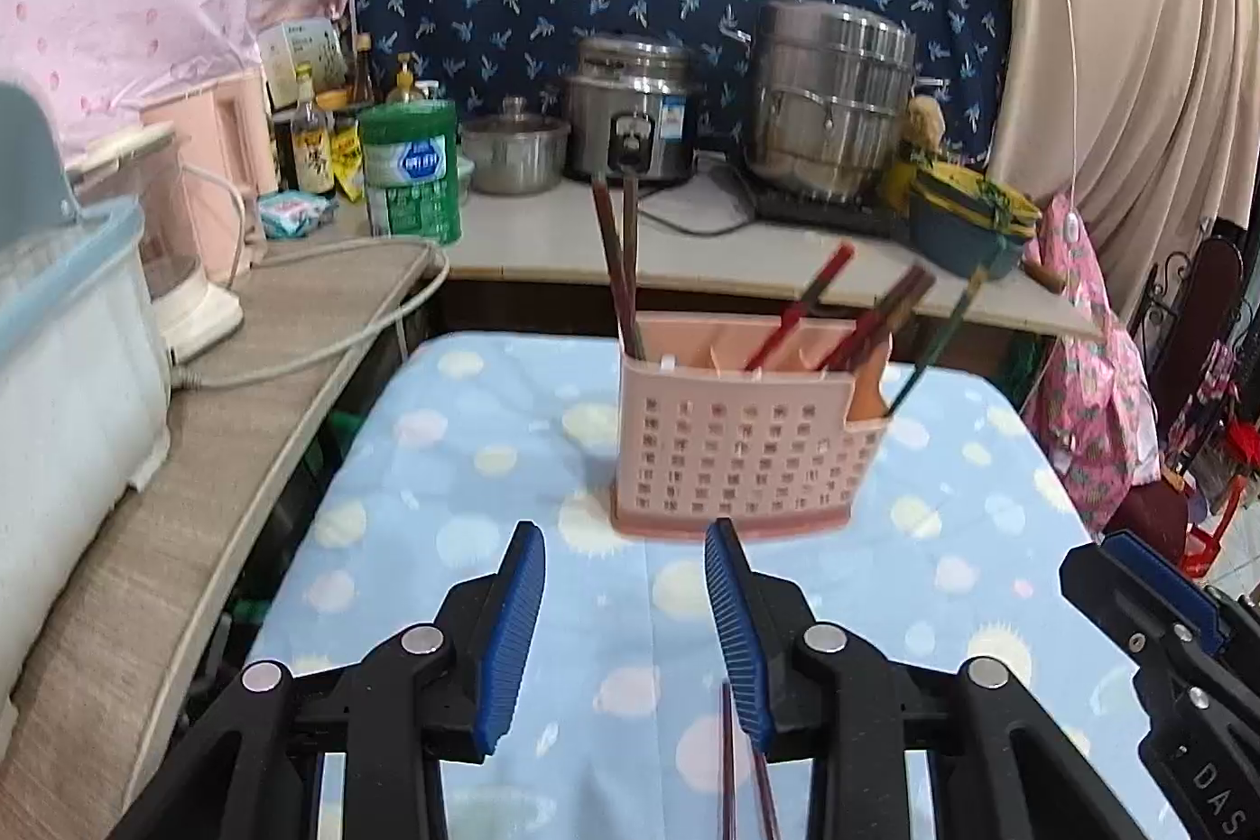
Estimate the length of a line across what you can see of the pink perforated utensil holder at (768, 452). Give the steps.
Physical size ≈ 15.5 cm
Edges: (746, 534), (754, 317)
Apparent size = √((754 − 746)² + (534 − 317)²) = 217 px
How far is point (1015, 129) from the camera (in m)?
0.887
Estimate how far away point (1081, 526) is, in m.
0.392
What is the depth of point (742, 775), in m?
0.252
